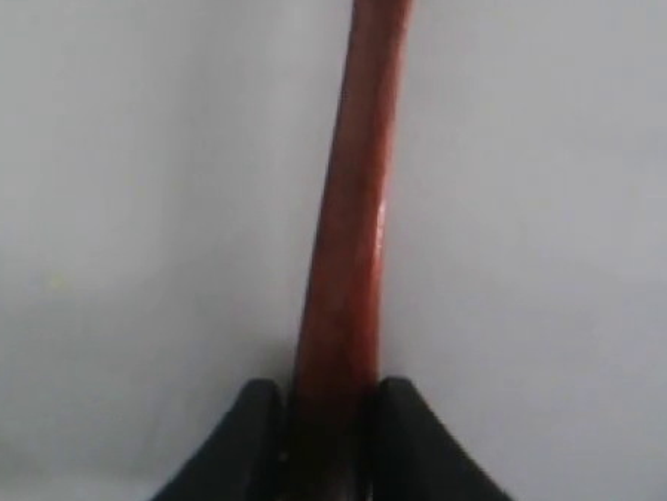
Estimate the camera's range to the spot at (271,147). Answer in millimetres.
113 millimetres
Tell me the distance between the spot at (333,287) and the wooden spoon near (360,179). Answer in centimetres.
1.7 centimetres
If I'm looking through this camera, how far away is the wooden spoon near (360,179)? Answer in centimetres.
10.7 centimetres
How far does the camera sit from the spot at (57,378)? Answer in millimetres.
119 millimetres
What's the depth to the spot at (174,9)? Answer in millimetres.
108 millimetres
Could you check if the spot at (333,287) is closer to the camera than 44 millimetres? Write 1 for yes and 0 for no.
0
